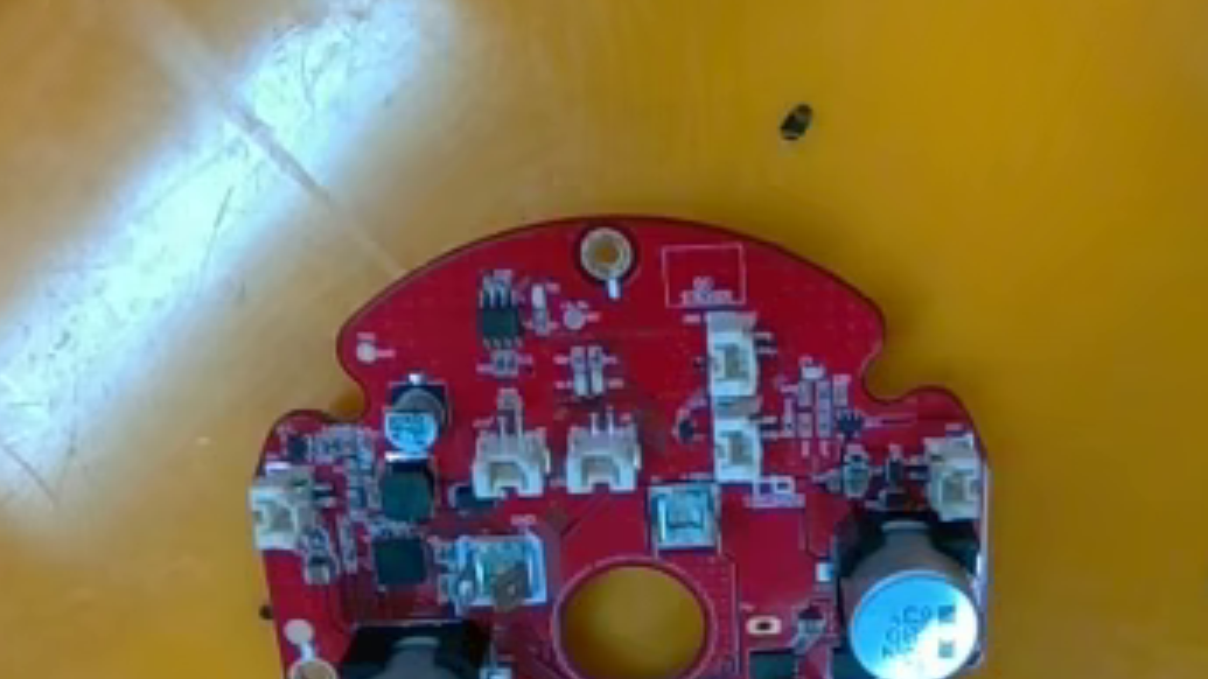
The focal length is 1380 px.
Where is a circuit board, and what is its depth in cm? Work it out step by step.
Position in the image: (428, 575)
Endpoints: (255, 503), (983, 575)
Size in the image = √((983 - 255)² + (575 - 503)²) = 732 px
Actual size ≈ 8.9 cm
Depth = focal length × actual size / size in the image = 1380 × 8.9 / 732 = 16.8 cm
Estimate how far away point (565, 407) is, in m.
0.167
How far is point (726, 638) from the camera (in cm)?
17.9
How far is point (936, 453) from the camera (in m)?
0.170
